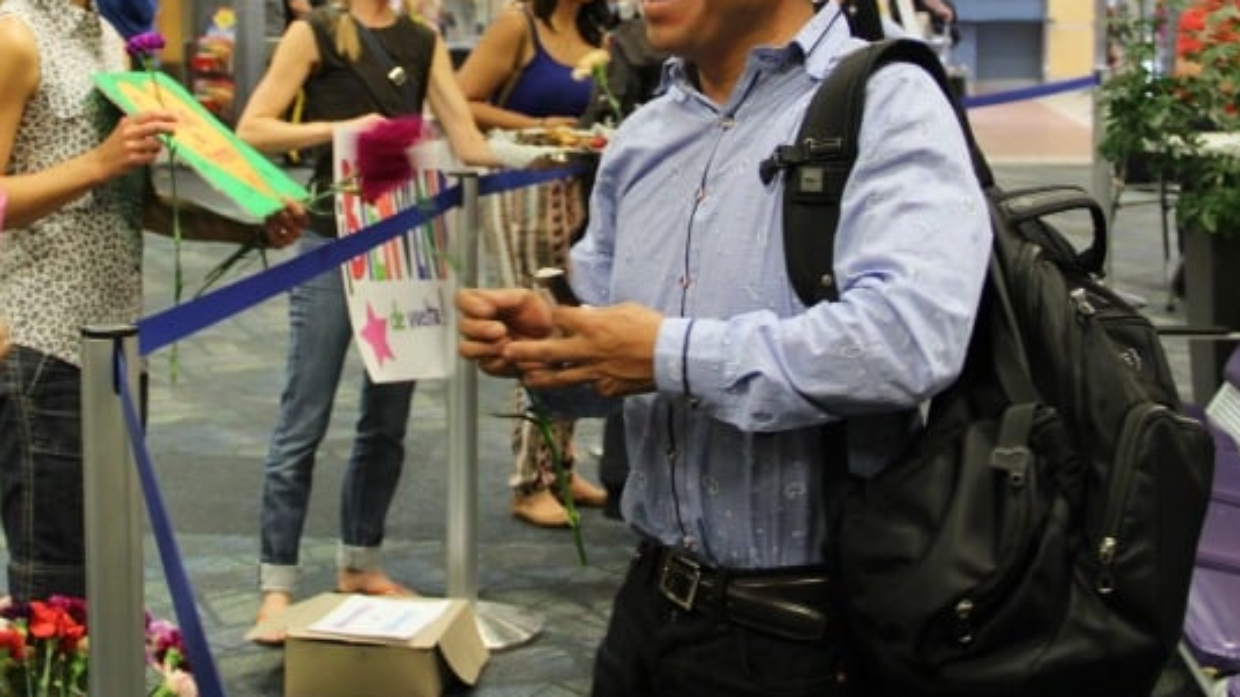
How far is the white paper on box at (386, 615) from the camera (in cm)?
420.7
